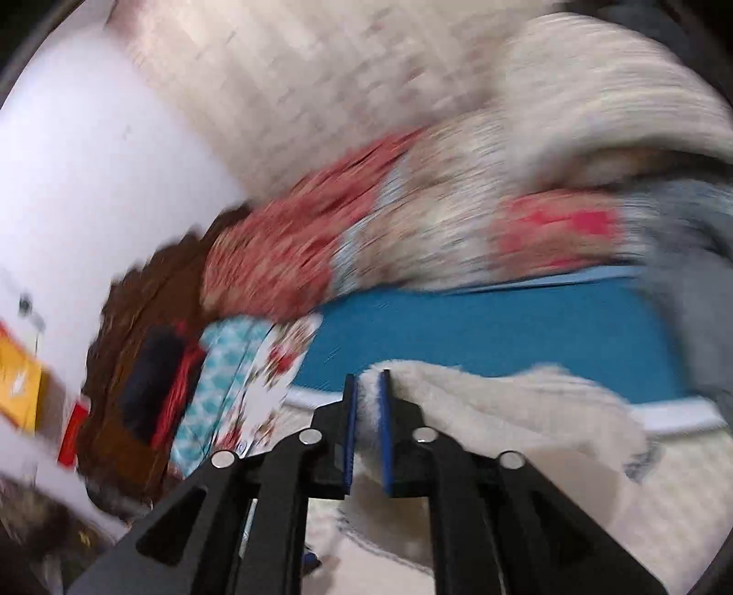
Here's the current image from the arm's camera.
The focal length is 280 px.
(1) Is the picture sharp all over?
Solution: No, much of it is blurry, especially towards the edges and in the background.
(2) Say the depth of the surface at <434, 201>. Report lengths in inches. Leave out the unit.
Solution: 23.0
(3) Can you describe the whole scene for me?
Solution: A black gripper with blue fingertips is working over what looks like a bed, seen at a tilt. Cream fabric lies at the gripper, with a flat blue area behind it and a heap of patterned, red, cream and grey fabrics beyond. On the left are a carved dark wooden piece, a white wall and some blurry yellow and red items.
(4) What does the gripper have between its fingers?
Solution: It has a piece of soft, cream-coloured fabric pinched between its fingertips.
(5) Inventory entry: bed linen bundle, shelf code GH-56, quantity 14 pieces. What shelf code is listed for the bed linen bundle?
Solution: The listed shelf code is GH-56.
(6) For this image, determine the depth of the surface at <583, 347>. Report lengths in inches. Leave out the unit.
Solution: 13.3
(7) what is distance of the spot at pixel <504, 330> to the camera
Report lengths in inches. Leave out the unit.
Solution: 17.7
